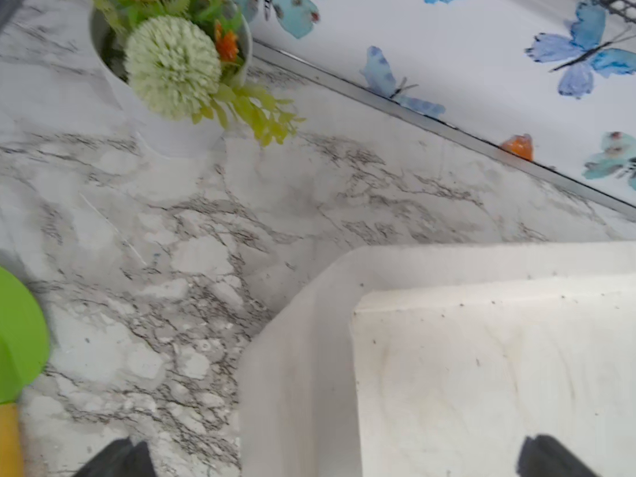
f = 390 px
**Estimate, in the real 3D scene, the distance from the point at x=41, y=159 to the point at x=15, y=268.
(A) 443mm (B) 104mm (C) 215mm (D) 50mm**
(B)

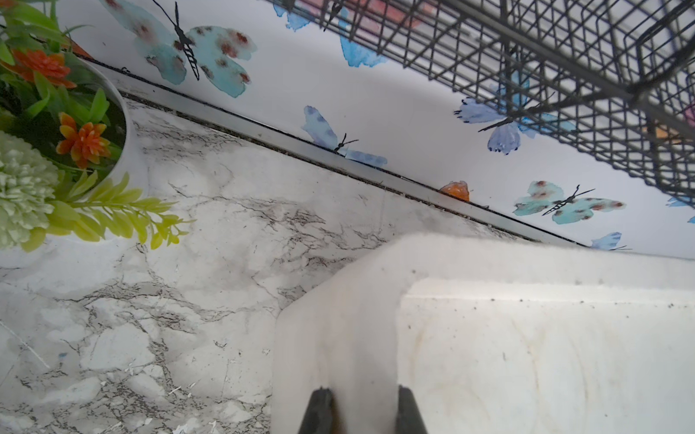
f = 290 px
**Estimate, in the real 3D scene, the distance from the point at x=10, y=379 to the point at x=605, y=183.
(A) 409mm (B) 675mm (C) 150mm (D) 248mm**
(B)

